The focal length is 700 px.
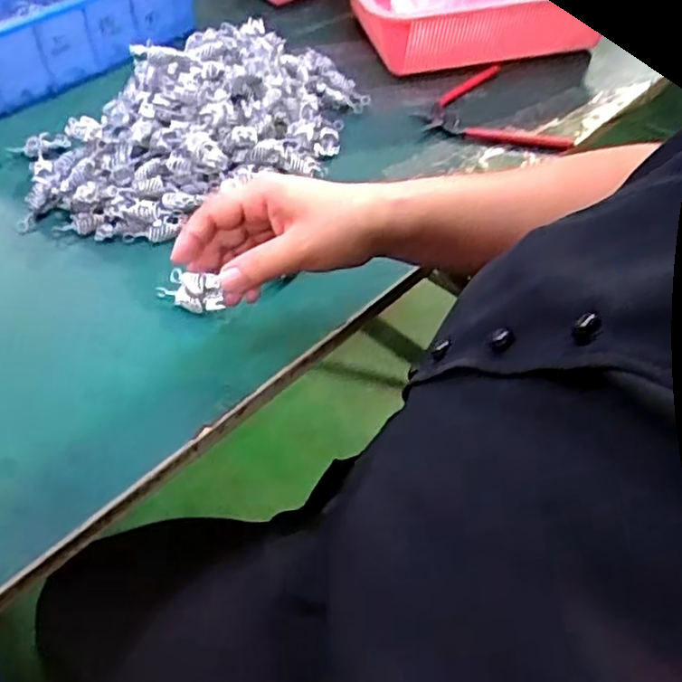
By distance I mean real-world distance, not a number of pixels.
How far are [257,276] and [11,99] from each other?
43.4 cm

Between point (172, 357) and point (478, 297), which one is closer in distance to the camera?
point (478, 297)

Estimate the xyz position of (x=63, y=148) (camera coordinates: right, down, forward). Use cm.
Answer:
(-26.2, -18.2, 65.8)

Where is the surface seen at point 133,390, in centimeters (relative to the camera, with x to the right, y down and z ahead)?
(-14.1, 3.4, 47.4)

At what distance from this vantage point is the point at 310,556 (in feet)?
1.518

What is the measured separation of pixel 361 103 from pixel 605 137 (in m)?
0.246

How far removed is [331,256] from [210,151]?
0.681ft

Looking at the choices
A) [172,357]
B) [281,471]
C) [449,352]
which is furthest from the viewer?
[281,471]

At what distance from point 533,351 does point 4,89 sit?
0.622 meters

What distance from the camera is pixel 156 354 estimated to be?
0.497m

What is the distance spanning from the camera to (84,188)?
22.16 inches

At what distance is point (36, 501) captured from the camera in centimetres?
43.4

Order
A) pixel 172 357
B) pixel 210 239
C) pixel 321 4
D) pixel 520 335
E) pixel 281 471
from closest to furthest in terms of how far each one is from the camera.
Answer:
pixel 520 335 < pixel 210 239 < pixel 172 357 < pixel 321 4 < pixel 281 471

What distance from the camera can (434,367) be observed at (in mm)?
333

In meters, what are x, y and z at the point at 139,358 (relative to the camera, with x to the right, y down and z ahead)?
(-0.143, 0.013, 0.494)

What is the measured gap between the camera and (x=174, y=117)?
612mm

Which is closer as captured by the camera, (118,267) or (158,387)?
(158,387)

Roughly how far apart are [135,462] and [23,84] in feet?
1.448

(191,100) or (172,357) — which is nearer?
(172,357)

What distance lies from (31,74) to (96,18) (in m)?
0.087

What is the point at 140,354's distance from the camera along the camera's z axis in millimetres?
496

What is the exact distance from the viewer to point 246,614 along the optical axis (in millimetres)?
451

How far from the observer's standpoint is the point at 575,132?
68.5 centimetres
